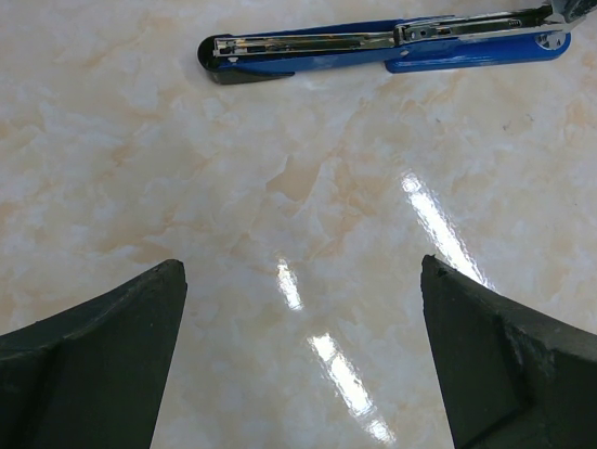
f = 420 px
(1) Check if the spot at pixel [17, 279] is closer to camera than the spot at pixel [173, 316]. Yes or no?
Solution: No.
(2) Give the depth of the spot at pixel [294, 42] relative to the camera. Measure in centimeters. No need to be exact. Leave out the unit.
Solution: 29
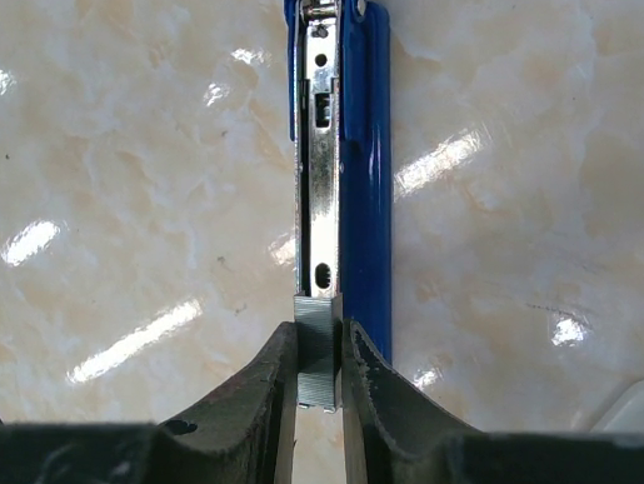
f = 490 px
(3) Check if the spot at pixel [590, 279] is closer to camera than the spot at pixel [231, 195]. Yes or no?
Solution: Yes.
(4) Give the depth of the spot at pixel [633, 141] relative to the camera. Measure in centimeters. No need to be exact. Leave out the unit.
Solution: 15
